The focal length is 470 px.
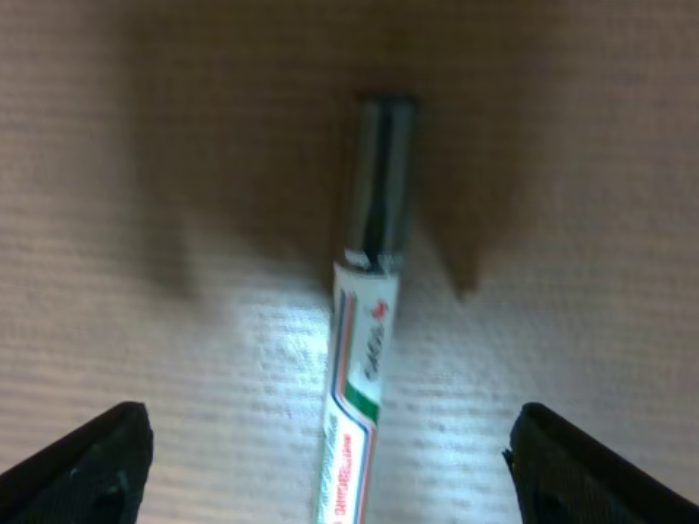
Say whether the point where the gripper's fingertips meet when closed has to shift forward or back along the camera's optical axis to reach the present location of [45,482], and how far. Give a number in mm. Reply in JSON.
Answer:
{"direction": "back", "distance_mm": 34}

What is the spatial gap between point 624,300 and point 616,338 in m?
0.011

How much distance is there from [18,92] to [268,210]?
66 mm

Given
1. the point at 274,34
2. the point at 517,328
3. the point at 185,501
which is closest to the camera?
the point at 274,34

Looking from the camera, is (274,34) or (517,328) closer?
(274,34)

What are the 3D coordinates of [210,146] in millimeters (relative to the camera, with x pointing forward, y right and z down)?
(111, -33, -28)

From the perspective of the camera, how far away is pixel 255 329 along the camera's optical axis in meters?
0.126

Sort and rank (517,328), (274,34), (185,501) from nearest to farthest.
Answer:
(274,34), (517,328), (185,501)

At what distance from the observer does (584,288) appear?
12.0cm

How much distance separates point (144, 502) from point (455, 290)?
0.117 meters

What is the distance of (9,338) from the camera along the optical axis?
129mm

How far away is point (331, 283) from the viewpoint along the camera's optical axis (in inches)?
4.78

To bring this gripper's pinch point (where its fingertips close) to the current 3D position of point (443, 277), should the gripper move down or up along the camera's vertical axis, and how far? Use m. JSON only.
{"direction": "up", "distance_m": 0.030}

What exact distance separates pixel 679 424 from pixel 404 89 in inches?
4.56

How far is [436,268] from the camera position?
120 millimetres

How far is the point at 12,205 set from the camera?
4.60 inches

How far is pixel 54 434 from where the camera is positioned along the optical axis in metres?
0.138

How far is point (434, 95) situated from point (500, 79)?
0.048 feet

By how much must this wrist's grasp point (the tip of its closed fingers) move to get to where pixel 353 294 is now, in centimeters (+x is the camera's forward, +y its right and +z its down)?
(1.3, 0.7, -2.6)

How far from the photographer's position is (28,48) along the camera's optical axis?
0.105 meters

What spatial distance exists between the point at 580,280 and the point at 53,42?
138 millimetres

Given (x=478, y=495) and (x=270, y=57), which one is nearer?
(x=270, y=57)

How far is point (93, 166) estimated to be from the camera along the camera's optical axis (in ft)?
0.372

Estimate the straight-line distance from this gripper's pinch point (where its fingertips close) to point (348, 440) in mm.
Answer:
27

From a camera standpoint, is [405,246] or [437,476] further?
[437,476]

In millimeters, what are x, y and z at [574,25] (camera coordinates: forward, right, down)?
(102, 48, -50)

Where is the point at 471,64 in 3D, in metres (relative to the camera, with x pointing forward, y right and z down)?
(0.105, 0.027, -0.043)
